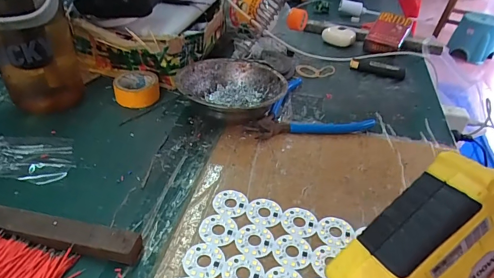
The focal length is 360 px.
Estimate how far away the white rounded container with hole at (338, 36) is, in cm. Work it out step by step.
Endpoints: (321, 33), (356, 39)
Real size ≈ 6.0 cm
Size in the image = √((356 − 321)² + (39 − 33)²) = 36 px
Depth = focal length × real size ÷ size in the image = 360 × 6.0 ÷ 36 = 60.0 cm
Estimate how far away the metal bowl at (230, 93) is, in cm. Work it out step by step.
Endpoints: (174, 80), (287, 89)
Real size ≈ 13.5 cm
Size in the image = √((287 − 174)² + (89 − 80)²) = 113 px
Depth = focal length × real size ÷ size in the image = 360 × 13.5 ÷ 113 = 43.0 cm
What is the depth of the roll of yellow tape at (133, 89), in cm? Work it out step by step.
Endpoints: (113, 89), (159, 89)
Real size ≈ 5.8 cm
Size in the image = 159 − 113 = 46 px
Depth = focal length × real size ÷ size in the image = 360 × 5.8 ÷ 46 = 45.4 cm
